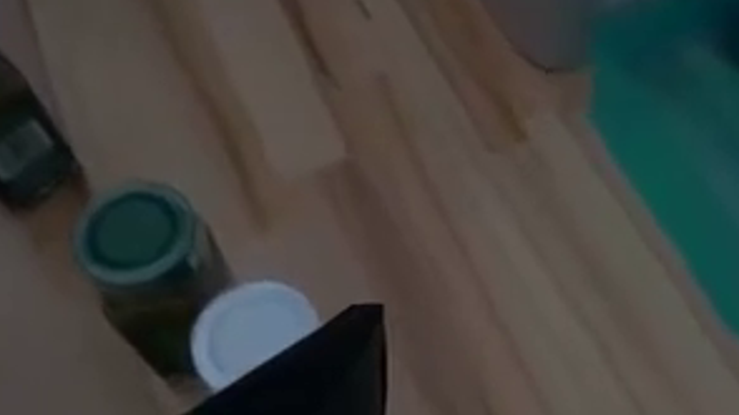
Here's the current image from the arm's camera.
Does the spot at pixel 18,398 fall at a range of less than 20 cm from the camera? Answer yes or no.
No
Between the spot at pixel 157,270 and the spot at pixel 506,343, which is nearer the lens?
The spot at pixel 157,270
How far from the camera would you say the spot at pixel 725,142 is? Answer in cm.
Roughly 45.8 cm
What's the distance between the spot at pixel 526,119 and the spot at pixel 642,204? Answer in cm.
Roughly 8.5 cm
Less than 90 cm from the camera: is that where the spot at pixel 642,204 is? Answer yes or no.
Yes
